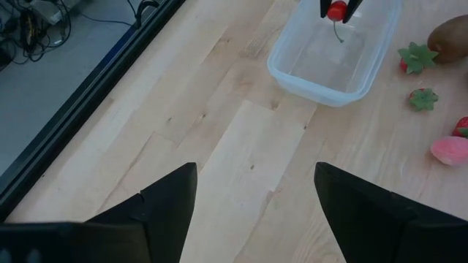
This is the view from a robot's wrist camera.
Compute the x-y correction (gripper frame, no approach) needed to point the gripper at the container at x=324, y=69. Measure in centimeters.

Right: 11.4 cm, then up: 2.7 cm.

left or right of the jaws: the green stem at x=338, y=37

Right.

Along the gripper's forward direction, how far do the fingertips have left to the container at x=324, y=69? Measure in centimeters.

25.0 cm.

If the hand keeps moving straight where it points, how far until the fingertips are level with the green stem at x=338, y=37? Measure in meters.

0.284 m.

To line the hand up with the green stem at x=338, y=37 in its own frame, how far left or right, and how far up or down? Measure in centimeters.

Right: 14.3 cm, then up: 7.0 cm.

